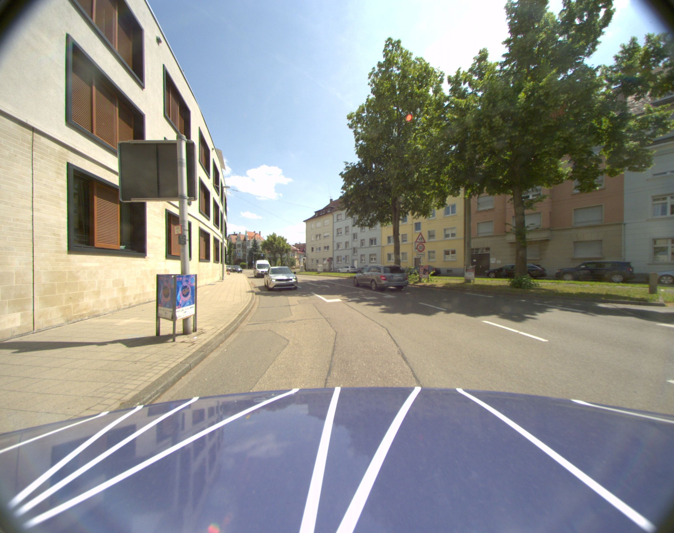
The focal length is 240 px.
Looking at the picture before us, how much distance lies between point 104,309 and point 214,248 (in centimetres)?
1420

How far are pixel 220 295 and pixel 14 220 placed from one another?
7.75 m

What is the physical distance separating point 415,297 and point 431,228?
86.9 feet

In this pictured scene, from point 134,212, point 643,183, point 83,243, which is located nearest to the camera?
point 83,243

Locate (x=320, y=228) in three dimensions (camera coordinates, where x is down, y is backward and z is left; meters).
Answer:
(-10.07, -58.30, 4.39)

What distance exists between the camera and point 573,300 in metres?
8.67

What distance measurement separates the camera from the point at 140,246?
27.4 feet

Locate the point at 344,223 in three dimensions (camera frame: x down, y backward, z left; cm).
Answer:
(-966, -5049, -123)

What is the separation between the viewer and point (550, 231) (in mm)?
23430

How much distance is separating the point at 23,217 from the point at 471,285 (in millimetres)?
16345

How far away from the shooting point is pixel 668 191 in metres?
18.2

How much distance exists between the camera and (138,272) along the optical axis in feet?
26.7

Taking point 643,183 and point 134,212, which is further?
point 643,183

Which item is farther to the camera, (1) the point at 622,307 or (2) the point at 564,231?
(2) the point at 564,231

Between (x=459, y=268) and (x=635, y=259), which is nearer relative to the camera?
(x=635, y=259)

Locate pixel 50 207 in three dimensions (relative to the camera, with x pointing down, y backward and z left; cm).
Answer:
(-135, -519, 633)

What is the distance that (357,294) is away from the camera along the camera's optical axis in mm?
12051

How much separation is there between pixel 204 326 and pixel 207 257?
40.7 ft

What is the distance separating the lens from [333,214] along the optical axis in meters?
52.9

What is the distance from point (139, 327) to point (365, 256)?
134ft

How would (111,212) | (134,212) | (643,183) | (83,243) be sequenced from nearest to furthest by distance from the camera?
(83,243)
(111,212)
(134,212)
(643,183)

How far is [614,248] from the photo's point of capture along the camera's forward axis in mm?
20387

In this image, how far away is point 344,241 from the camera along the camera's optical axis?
50425 mm
